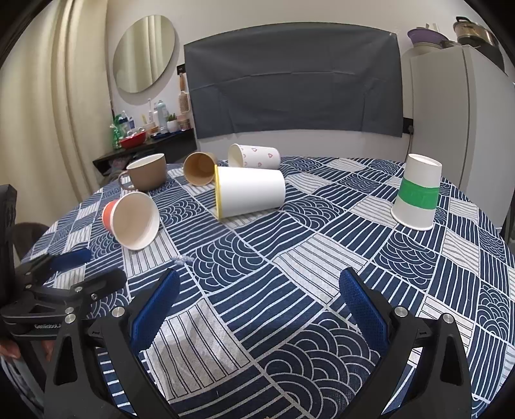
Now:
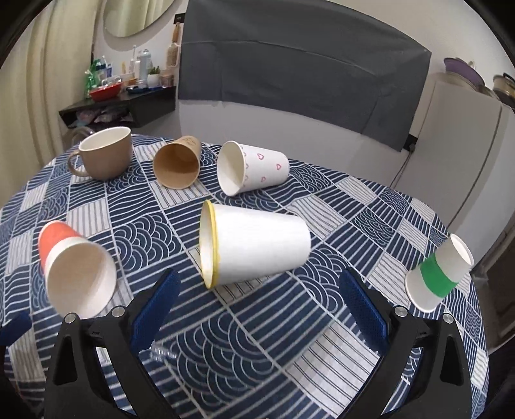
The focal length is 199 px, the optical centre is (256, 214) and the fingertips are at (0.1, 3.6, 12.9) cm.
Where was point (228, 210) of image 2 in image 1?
[226, 167]
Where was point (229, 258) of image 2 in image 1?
[227, 195]
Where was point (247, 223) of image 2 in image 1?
[237, 171]
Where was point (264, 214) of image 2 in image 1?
[252, 169]
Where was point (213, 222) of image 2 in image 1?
[216, 176]
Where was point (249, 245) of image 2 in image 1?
[241, 187]
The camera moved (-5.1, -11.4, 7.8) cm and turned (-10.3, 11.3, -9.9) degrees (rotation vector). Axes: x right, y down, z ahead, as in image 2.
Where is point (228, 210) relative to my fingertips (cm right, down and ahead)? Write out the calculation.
In image 1: (226, 167)
Lens distortion: small
With the camera's turn undone = (226, 167) rotated by (10.3, -11.3, 9.9) degrees = (194, 115)
Disparity in y = 115 - 210 = -95 px
Pixels from centre = 115 - 214 = -99 px
Depth = (focal length * move down - pixels from centre * move ahead) / disparity = (199 * (-11.4) - (-99) * 7.8) / (-95) = (-2268.6 - (-772.2)) / (-95) = -1496.4 / (-95) = 15.8 cm
Right of the camera = (x - centre x) * depth / focal length = (228 - 256) * 15.8 / 199 = -2.2 cm
Down from the camera = (y - centre y) * depth / focal length = (210 - 214) * 15.8 / 199 = -0.3 cm
From the fingertips = (right, down, depth) - fingertips = (-2.2, -0.3, 15.8) - (0.1, 3.6, 12.9) = (-2.3, -3.9, 2.9) cm
Would closing now pinch that exact spot? no
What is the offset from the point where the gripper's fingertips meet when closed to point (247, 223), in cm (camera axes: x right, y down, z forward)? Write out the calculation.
In image 1: (237, 171)
Lens distortion: small
With the camera's turn undone = (237, 171) rotated by (10.3, -11.3, 9.9) degrees = (206, 123)
Disparity in y = 123 - 223 = -100 px
Pixels from centre = 123 - 214 = -91 px
Depth = (focal length * move down - pixels from centre * move ahead) / disparity = (199 * (-11.4) - (-91) * 7.8) / (-100) = (-2268.6 - (-709.8)) / (-100) = -1558.8 / (-100) = 15.6 cm
Right of the camera = (x - centre x) * depth / focal length = (247 - 256) * 15.6 / 199 = -0.7 cm
Down from the camera = (y - centre y) * depth / focal length = (223 - 214) * 15.6 / 199 = 0.7 cm
From the fingertips = (right, down, depth) - fingertips = (-0.7, 0.7, 15.6) - (0.1, 3.6, 12.9) = (-0.8, -2.9, 2.7) cm
Would closing now pinch that exact spot? no
